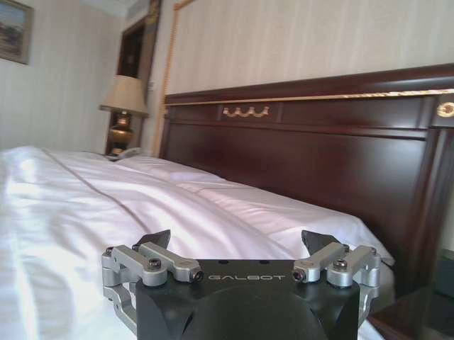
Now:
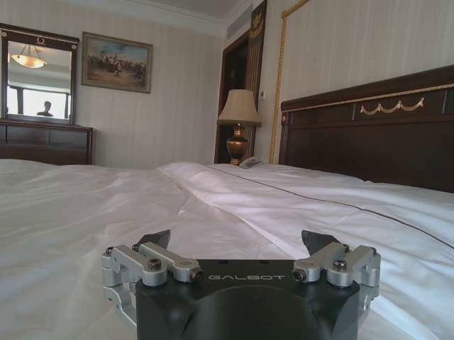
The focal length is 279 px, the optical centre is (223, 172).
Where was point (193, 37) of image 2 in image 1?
[87, 10]
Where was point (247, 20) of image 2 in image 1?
[146, 5]
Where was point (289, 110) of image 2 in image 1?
[170, 104]
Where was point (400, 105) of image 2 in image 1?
[252, 111]
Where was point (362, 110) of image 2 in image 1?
[226, 112]
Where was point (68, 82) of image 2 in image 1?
out of view
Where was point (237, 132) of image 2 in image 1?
[122, 121]
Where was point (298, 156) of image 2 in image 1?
[175, 151]
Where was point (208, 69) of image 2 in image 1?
[103, 49]
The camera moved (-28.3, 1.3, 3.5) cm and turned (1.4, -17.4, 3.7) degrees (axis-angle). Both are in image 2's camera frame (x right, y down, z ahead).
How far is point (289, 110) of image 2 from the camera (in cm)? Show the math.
In image 1: (170, 104)
Lens distortion: small
Corrected for the turn = (170, 104) rotated by (-1.4, 17.4, -3.7) degrees = (252, 113)
Disparity in x = 252 - 289 = -37 px
Pixels from centre = 252 - 223 = 29 px
Depth = (focal length * move right - pixels from centre * move ahead) / disparity = (279 * (-28.3) - 29 * 3.5) / (-37) = (-7895.7 - 101.5) / (-37) = -7997.2 / (-37) = 216.1 cm
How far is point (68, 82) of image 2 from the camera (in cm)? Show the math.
In image 1: out of view, so can't triangulate
Depth ~ 313.0 cm
